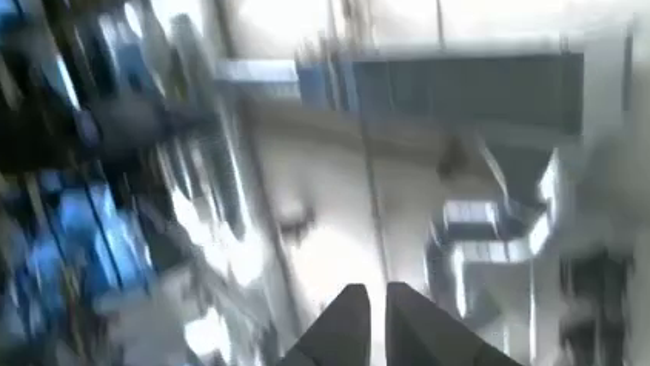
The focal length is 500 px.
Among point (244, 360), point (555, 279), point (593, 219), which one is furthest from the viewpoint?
point (244, 360)

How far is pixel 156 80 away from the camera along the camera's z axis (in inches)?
141.20

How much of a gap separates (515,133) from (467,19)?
1.581 ft

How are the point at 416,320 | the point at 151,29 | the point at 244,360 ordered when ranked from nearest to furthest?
the point at 416,320, the point at 151,29, the point at 244,360

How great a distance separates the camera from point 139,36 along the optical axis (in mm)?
3500

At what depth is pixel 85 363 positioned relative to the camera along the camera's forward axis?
3.602m

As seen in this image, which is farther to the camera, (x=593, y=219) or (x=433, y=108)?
(x=433, y=108)

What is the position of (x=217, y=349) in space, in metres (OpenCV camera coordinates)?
(-0.888, 1.391, 4.098)

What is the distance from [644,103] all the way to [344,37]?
4.447 feet

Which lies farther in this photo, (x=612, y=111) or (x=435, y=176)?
(x=435, y=176)

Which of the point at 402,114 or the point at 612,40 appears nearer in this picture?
the point at 612,40

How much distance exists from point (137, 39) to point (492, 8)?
2508 mm

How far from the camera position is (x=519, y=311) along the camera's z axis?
6.930 feet

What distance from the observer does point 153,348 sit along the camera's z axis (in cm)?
389.1

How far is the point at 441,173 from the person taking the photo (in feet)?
7.539

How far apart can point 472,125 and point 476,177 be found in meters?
0.264

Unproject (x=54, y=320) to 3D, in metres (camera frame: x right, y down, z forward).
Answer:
(-1.904, 0.973, 3.492)

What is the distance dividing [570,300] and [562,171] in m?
0.520

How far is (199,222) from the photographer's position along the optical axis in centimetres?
399.0

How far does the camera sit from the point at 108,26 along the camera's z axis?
3.420 metres

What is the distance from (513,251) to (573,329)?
38.4 cm

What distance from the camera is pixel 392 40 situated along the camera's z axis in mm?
2265

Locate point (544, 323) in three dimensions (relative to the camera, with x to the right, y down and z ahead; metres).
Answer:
(0.917, 0.588, 2.033)
